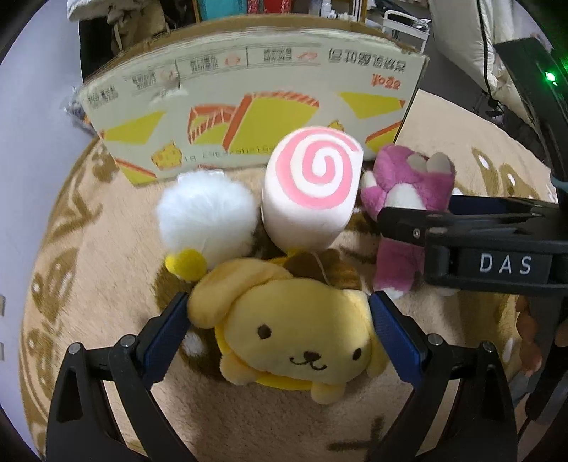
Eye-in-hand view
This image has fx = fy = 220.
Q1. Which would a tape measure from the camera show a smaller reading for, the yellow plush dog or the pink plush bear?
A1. The yellow plush dog.

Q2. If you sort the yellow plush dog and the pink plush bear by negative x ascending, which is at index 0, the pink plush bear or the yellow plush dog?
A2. The pink plush bear.

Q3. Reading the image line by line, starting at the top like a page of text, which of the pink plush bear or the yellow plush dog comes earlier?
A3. The pink plush bear.

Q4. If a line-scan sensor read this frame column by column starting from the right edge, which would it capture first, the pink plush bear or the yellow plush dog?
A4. The pink plush bear.

